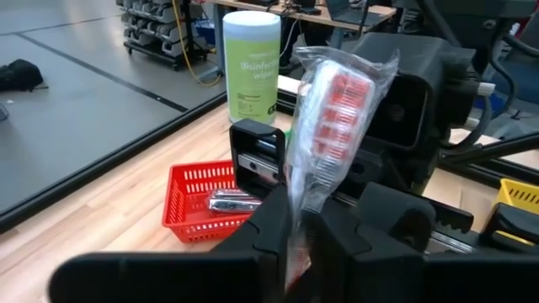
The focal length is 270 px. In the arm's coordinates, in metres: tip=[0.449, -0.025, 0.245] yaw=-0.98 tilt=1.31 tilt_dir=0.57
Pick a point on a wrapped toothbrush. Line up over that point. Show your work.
Wrapped toothbrush: pixel (324, 126)
Where the gripper would land: (296, 201)
Offset right in the picture: about 0.005 m
Offset up in the picture: about 0.002 m
Picture right, in the arm's axes = (cos(yaw), sin(yaw)) = (cos(-0.98), sin(-0.98)) = (0.557, -0.830)
Picture up, in the arm's axes = (-sin(yaw), cos(yaw)) = (0.830, 0.557)
Move = offset right * picture right + offset up * picture up = 0.005 * (0.557, -0.830) + 0.002 * (0.830, 0.557) = (0.004, -0.003) m
Target = tip + move = (0.449, -0.025) + (0.004, -0.003) = (0.453, -0.028) m
Length of the move = sqrt(0.004^2 + (-0.003)^2) = 0.005 m
Lined up before the move (within 0.02 m)? 0.005 < 0.02, so yes
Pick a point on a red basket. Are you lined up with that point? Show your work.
Red basket: pixel (202, 198)
Where the gripper would land: (296, 201)
Offset right in the picture: about -0.098 m
Offset up in the picture: about 0.228 m
Picture right, in the arm's axes = (cos(yaw), sin(yaw)) = (cos(-0.98), sin(-0.98)) = (0.557, -0.830)
Picture up, in the arm's axes = (-sin(yaw), cos(yaw)) = (0.830, 0.557)
Move = offset right * picture right + offset up * picture up = -0.098 * (0.557, -0.830) + 0.228 * (0.830, 0.557) = (0.135, 0.208) m
Target = tip + move = (0.449, -0.025) + (0.135, 0.208) = (0.584, 0.183) m
Length of the move = sqrt(0.135^2 + 0.208^2) = 0.248 m
Lined up (within 0.02 m)? 0.248 >= 0.02, so no
